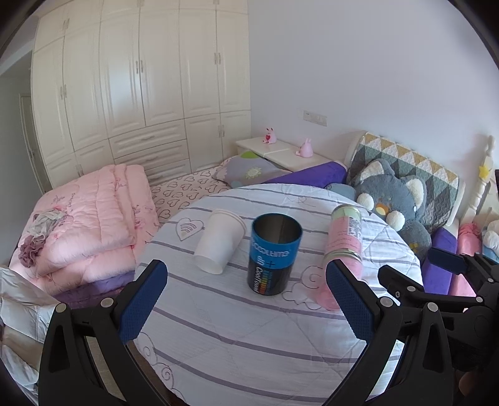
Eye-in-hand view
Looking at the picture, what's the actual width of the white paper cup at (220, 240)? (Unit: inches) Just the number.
2.3
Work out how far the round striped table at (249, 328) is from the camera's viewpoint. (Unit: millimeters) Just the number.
218
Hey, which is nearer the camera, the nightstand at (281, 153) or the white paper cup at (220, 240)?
white paper cup
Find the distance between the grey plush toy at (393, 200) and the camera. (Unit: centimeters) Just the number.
67.5
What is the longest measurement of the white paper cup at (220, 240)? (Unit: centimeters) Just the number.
10.5
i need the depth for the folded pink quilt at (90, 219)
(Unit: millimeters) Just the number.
676
